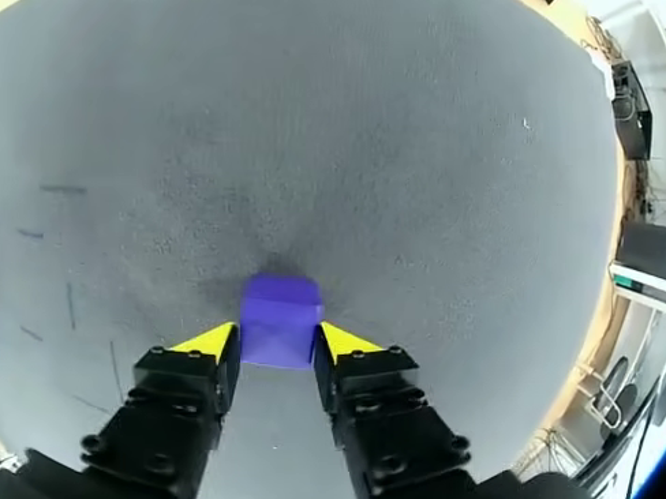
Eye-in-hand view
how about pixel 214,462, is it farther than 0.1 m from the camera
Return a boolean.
true
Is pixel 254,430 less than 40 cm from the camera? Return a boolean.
true
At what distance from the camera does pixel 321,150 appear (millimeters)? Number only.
125
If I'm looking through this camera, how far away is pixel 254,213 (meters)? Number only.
0.127
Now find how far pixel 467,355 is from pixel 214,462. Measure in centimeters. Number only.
18.9
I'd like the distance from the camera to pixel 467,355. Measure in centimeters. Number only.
15.8
